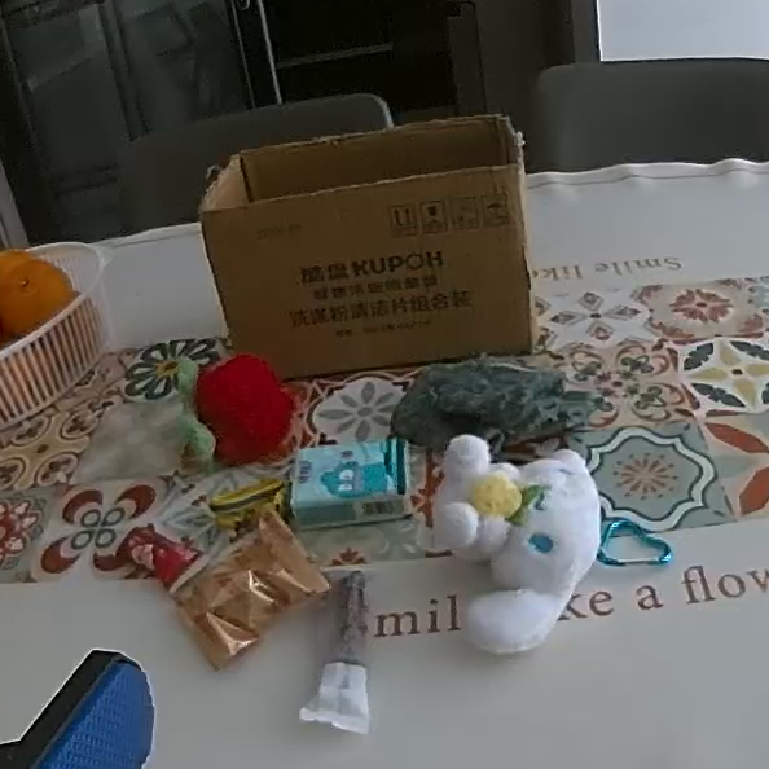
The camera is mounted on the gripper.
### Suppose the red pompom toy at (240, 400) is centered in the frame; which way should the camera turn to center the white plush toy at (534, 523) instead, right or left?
right

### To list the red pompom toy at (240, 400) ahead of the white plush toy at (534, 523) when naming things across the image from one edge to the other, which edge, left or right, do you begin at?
left

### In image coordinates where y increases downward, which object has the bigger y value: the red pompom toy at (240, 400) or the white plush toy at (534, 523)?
the white plush toy

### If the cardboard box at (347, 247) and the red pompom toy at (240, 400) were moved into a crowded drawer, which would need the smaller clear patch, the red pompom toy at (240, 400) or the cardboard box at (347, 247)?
the red pompom toy

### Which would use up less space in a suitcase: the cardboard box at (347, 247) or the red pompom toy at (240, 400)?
the red pompom toy

